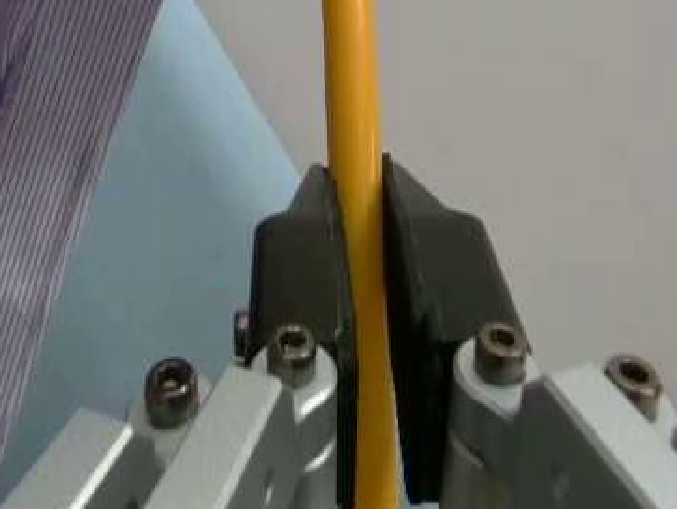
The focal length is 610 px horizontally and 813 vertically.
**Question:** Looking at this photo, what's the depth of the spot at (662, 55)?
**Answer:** Roughly 22.6 in

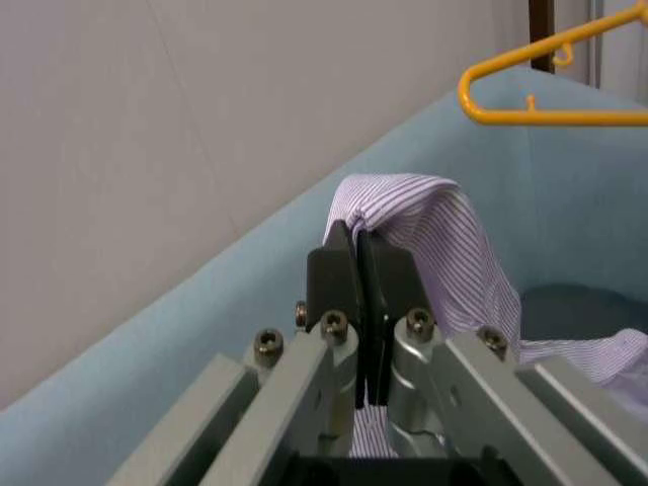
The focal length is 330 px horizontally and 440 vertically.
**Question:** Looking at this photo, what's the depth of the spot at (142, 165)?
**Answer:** Roughly 19.0 in

